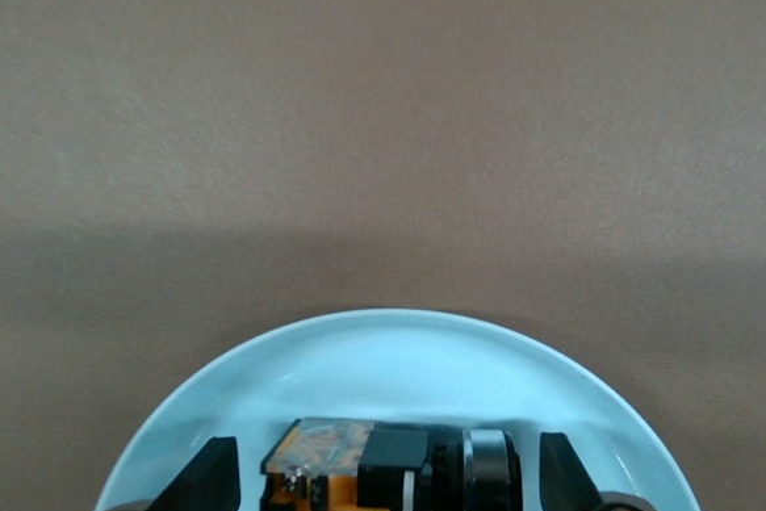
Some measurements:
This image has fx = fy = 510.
What offset, measured in the gripper's frame, separates the fingertips from the light blue plate located at [394, 352]?

0.1 centimetres right, 3.2 centimetres up, 0.6 centimetres back.

what sideways move puts the gripper in line with the orange switch located at [394, 491]?

0.3 centimetres right.

